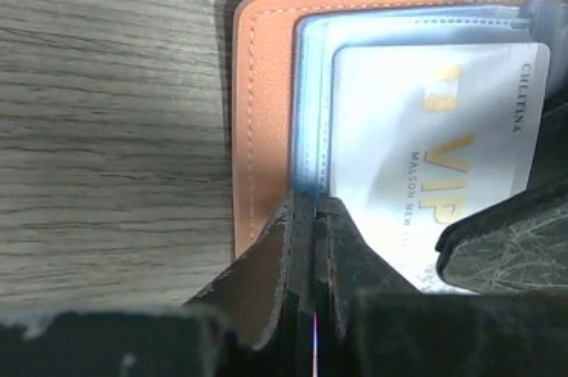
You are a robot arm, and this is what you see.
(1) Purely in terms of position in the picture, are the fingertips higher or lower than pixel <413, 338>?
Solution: higher
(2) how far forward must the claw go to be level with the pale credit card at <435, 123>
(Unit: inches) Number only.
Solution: 0.6
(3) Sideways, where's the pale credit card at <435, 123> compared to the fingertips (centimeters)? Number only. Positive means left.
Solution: -3.1
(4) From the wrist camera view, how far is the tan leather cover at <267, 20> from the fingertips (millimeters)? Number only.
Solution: 48
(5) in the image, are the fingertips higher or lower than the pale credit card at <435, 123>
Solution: lower
